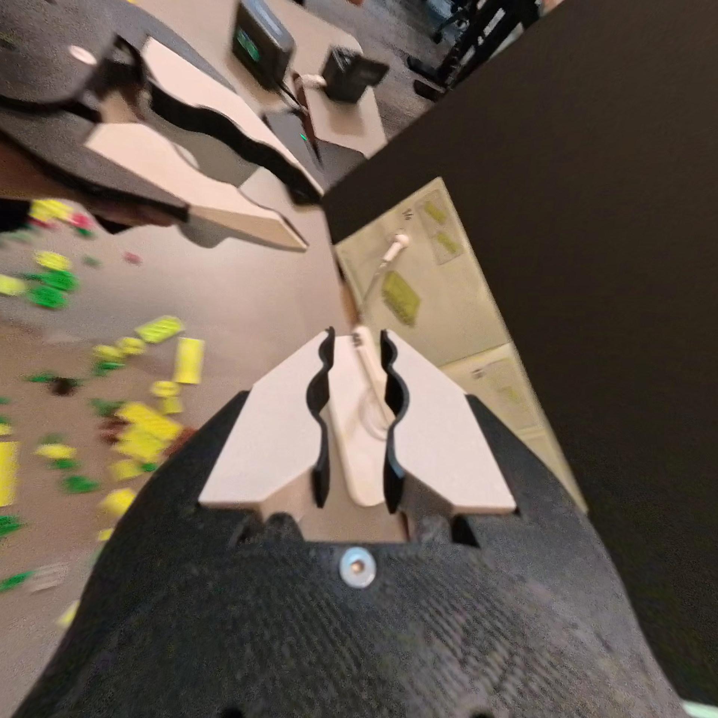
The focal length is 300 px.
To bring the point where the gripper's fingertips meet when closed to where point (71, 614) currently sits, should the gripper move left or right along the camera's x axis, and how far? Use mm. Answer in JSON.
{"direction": "left", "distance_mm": 227}

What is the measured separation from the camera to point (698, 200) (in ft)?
0.534

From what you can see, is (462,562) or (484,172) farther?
(484,172)

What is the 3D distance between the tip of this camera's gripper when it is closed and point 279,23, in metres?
0.526

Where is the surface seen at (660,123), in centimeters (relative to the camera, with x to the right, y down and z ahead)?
(16.6, -12.9, 16.6)

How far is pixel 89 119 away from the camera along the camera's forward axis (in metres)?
0.131

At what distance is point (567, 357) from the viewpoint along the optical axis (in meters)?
0.204

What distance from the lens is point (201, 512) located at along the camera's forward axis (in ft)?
0.203

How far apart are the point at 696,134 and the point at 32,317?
48.4cm

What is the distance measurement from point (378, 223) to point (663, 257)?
0.188m

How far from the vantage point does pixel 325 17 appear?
5.282 feet

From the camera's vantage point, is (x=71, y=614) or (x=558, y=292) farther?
(x=71, y=614)

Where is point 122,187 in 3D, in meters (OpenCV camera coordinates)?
(-0.101, -0.073, 0.128)

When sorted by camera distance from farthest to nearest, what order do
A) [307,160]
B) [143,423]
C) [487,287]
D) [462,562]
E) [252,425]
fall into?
[307,160] > [143,423] > [487,287] > [252,425] > [462,562]

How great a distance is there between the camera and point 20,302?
26.2 cm

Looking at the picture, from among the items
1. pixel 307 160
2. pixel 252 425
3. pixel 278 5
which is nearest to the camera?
pixel 252 425

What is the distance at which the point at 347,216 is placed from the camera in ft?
0.879

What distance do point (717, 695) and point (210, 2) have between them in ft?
2.897

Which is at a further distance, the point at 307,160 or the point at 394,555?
the point at 307,160

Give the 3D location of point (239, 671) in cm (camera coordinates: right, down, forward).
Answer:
(-1.6, 4.1, 4.0)

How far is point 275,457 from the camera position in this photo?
0.073 metres

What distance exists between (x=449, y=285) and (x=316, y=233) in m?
0.280

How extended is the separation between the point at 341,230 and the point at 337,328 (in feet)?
0.565

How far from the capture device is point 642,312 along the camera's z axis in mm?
181

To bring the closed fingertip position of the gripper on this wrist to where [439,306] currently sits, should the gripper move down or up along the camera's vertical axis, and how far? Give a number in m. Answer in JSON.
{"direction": "up", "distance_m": 0.028}

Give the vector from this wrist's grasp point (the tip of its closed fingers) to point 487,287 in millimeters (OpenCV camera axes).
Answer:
(94, -38, 69)

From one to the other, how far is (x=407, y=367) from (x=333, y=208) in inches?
8.70
